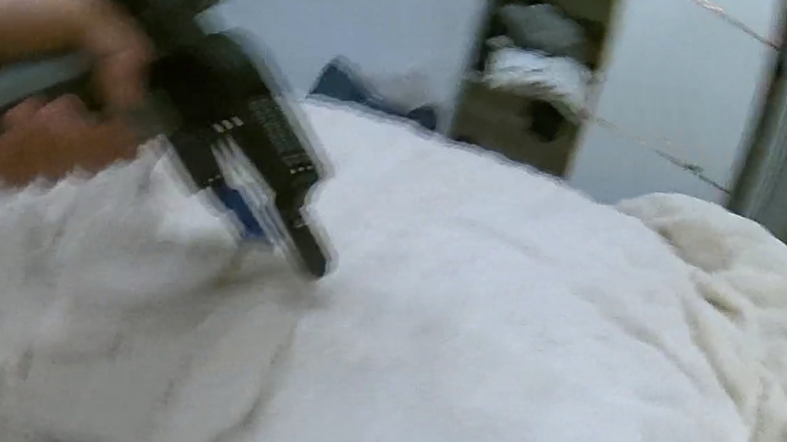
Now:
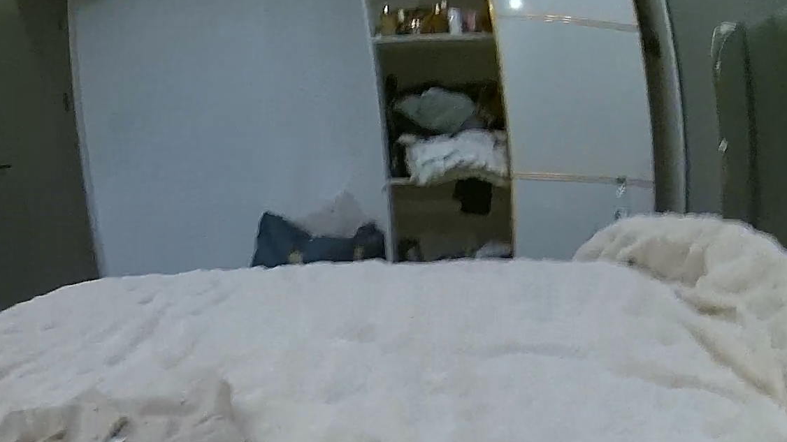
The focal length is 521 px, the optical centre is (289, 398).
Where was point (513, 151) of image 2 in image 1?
[601, 97]
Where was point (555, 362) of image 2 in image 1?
[514, 255]
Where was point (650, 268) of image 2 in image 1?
[678, 245]
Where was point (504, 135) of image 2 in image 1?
[593, 77]
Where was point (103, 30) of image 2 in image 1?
out of view
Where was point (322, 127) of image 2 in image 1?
[422, 2]
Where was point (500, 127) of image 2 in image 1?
[592, 68]
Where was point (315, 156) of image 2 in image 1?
[404, 26]
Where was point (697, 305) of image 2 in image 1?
[705, 292]
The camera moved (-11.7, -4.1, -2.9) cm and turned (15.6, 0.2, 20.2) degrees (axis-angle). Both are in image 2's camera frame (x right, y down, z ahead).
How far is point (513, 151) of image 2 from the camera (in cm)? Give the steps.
In image 1: (601, 97)
Lens distortion: too large to triangulate
Depth by eye: about 148.9 cm
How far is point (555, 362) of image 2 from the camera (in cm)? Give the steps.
In image 1: (514, 255)
Lens distortion: too large to triangulate
Depth by eye: about 53.0 cm
